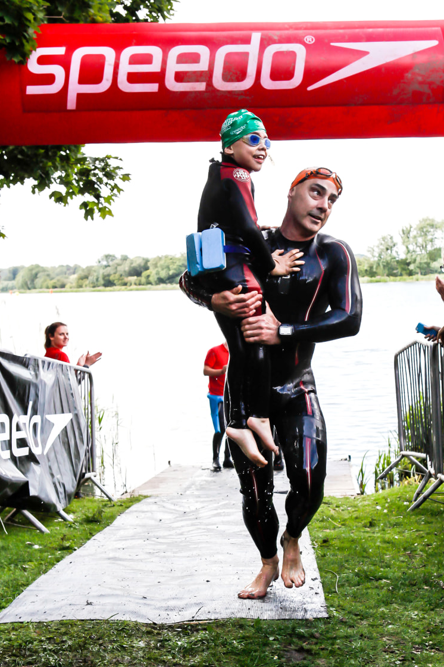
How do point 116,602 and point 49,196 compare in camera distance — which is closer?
point 116,602

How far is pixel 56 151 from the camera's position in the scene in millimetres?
8672

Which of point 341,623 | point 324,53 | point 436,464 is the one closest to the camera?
point 341,623

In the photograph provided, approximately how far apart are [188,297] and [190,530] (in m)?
3.35

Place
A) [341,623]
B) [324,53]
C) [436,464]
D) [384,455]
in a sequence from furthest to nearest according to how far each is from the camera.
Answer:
[384,455] > [436,464] > [324,53] > [341,623]

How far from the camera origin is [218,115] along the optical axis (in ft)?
16.3

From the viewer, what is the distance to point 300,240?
3.64 m

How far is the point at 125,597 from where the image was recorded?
14.5 feet

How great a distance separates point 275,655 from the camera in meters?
3.50

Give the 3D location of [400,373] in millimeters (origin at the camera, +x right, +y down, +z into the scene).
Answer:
(2202, 487, 8489)

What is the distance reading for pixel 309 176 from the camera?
3496 millimetres

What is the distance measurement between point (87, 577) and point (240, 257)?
2.78m

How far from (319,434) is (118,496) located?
20.6ft

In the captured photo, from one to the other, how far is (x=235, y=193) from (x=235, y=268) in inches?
13.9

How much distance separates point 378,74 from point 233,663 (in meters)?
3.83

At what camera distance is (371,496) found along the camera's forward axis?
295 inches

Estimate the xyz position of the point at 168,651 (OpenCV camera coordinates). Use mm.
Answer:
(-281, 1656, 3592)

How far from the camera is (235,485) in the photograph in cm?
858

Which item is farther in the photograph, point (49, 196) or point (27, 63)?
point (49, 196)

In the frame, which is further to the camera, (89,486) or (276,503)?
(89,486)

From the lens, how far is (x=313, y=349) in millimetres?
3818

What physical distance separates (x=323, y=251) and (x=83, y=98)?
7.79 ft

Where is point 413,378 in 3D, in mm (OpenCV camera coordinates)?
(2159, 506, 7755)
